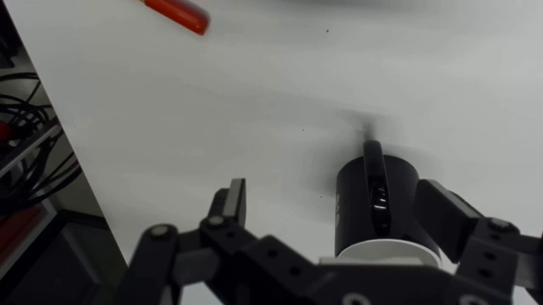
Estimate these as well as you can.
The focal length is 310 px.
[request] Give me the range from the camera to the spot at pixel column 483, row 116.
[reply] 26.9cm
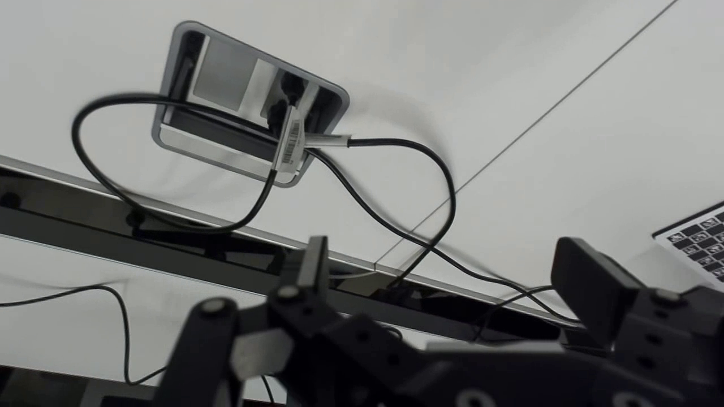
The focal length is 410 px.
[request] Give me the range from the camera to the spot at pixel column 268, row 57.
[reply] 36.0cm
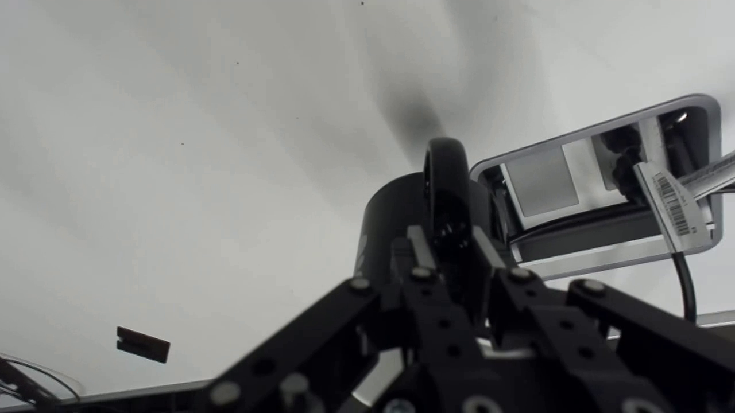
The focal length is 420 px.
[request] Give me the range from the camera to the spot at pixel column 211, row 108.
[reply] 32.4cm
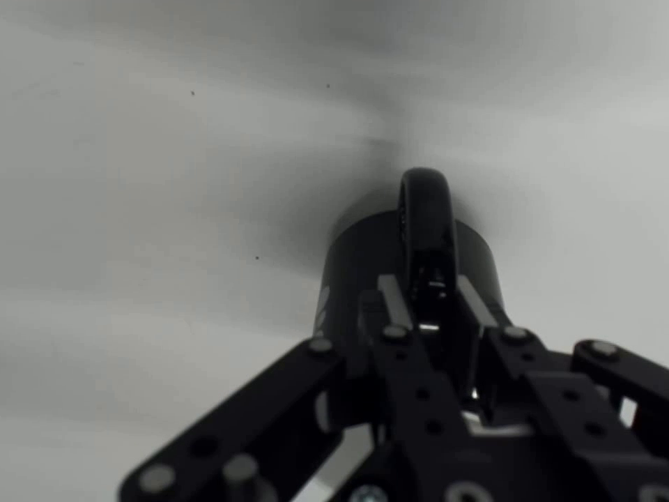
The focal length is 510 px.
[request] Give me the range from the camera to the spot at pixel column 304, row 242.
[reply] 27.2cm
